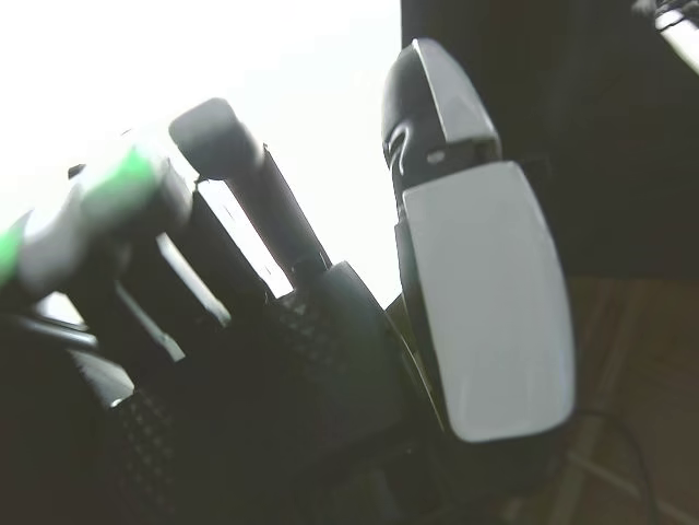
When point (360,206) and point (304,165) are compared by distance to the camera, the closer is point (304,165).
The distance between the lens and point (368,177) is five hundred sixty-nine millimetres.
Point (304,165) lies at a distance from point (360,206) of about one hundred thirty-seven millimetres.
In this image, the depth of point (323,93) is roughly four hundred forty-two millimetres.
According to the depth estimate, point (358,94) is four hundred eighty-four millimetres from the camera.
